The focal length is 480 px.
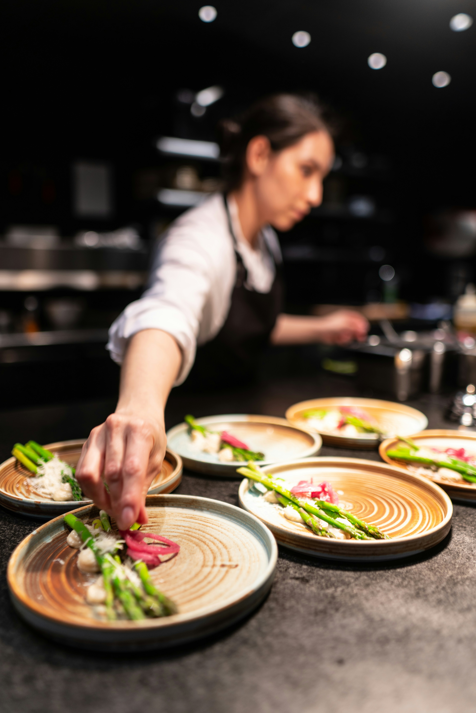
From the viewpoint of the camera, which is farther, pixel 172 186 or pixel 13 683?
pixel 172 186

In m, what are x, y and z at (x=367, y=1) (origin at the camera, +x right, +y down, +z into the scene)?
(0.50, -1.38, 1.87)

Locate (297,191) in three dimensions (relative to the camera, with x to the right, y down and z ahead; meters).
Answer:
(0.23, -0.63, 1.83)

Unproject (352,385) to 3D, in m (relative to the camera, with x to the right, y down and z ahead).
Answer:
(0.44, 0.11, 1.84)

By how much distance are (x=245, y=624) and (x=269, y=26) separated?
9.17 feet

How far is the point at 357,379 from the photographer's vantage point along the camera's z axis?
5.70ft

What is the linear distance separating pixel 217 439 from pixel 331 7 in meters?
1.98

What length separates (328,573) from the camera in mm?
671

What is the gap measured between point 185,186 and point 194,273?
115 inches

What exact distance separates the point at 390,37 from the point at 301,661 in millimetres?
2523

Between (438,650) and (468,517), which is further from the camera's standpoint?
(468,517)

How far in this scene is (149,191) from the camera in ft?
13.3

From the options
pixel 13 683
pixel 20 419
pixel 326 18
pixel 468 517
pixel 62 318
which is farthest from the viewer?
pixel 62 318

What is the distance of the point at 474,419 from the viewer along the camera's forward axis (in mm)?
1368

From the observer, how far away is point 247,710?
1.50 ft

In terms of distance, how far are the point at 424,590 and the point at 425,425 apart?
71 cm

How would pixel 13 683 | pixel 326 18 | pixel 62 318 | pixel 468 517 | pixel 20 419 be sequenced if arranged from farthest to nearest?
pixel 62 318
pixel 326 18
pixel 20 419
pixel 468 517
pixel 13 683

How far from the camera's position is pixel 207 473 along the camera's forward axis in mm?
1003

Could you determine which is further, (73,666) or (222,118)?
(222,118)

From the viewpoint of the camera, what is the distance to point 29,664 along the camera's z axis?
50 cm

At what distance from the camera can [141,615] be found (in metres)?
0.54

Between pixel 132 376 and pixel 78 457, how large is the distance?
0.28 meters

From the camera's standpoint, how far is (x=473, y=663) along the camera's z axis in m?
0.52
